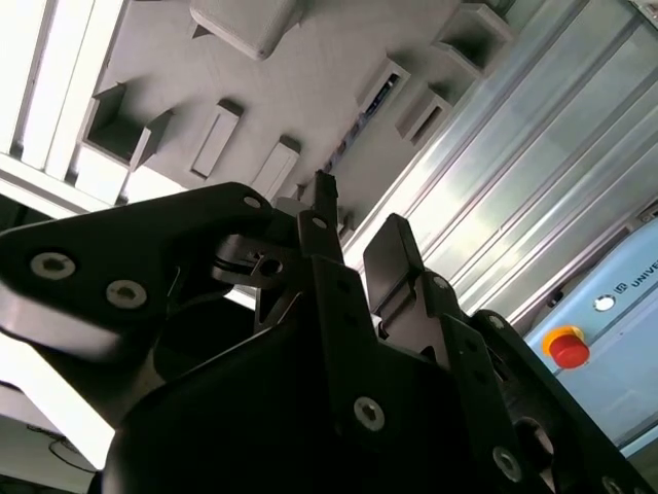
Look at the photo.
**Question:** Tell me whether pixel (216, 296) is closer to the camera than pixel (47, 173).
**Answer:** Yes.

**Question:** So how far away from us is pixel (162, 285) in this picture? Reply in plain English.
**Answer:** I'd say 0.072 metres.

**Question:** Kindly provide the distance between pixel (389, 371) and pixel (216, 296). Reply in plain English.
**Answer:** Approximately 0.048 metres.

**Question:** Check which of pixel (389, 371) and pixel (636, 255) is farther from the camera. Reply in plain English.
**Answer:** Pixel (636, 255) is farther.

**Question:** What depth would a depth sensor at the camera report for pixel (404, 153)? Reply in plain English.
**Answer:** Close to 0.299 metres.

